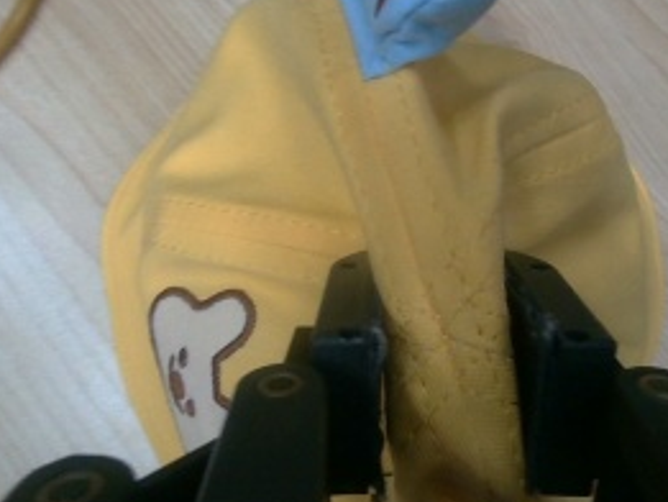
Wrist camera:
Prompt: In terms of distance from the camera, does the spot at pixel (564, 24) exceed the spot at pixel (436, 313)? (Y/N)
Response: Y

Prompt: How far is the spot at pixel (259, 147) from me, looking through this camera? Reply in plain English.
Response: From where the picture was taken, the spot at pixel (259, 147) is about 0.115 m away.

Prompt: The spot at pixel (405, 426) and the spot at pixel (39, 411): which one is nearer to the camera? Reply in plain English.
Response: Checking the spot at pixel (405, 426) against the spot at pixel (39, 411), the one with less depth is the spot at pixel (405, 426).

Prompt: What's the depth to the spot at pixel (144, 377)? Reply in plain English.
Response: The distance between the lens and the spot at pixel (144, 377) is 0.197 m.

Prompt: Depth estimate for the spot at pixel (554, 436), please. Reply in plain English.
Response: The depth of the spot at pixel (554, 436) is 0.075 m.

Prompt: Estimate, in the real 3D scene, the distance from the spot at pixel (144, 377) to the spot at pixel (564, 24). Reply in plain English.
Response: The spot at pixel (144, 377) and the spot at pixel (564, 24) are 0.209 m apart.

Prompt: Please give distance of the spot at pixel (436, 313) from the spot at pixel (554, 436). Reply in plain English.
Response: The spot at pixel (554, 436) lies at a distance from the spot at pixel (436, 313) of about 0.024 m.

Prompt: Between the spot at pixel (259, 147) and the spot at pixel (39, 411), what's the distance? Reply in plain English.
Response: From the spot at pixel (259, 147) to the spot at pixel (39, 411) it is 0.145 m.

